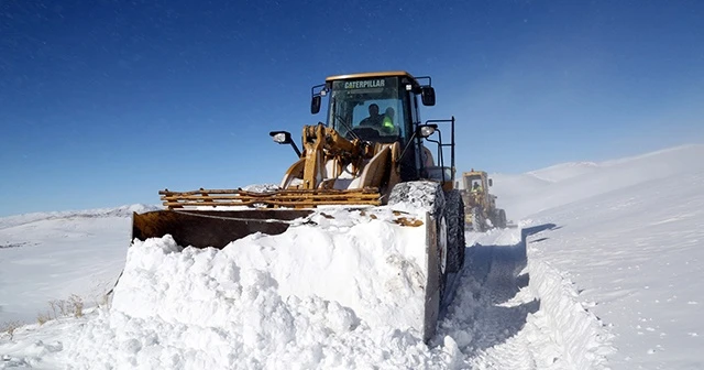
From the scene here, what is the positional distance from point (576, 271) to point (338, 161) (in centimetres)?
312

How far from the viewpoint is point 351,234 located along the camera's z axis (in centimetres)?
384

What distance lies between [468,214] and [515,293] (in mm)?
11072

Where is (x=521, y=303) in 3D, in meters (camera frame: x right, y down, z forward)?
(2.13, 1.48, 5.50)

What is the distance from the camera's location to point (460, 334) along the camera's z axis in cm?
372

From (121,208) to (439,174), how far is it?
49308mm

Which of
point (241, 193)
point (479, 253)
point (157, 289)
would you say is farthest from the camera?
point (479, 253)

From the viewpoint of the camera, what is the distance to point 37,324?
5.39 m

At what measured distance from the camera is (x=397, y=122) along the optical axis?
663 centimetres

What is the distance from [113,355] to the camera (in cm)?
311

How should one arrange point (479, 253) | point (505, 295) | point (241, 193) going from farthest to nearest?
point (479, 253) → point (505, 295) → point (241, 193)

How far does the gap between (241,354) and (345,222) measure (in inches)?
56.1

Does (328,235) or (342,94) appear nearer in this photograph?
(328,235)

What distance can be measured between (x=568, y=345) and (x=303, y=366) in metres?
2.06

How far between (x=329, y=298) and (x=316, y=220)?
75 centimetres

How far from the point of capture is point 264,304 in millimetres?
3283

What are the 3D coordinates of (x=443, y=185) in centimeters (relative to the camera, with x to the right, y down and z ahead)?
(145, 1, 695)

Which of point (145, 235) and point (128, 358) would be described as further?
point (145, 235)

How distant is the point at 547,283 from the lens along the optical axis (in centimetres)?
519

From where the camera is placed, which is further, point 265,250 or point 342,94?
point 342,94

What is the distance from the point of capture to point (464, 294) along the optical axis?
529 centimetres

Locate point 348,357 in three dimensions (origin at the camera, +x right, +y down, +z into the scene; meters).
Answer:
(-0.03, 1.14, 2.92)

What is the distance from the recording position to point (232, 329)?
3.15 metres
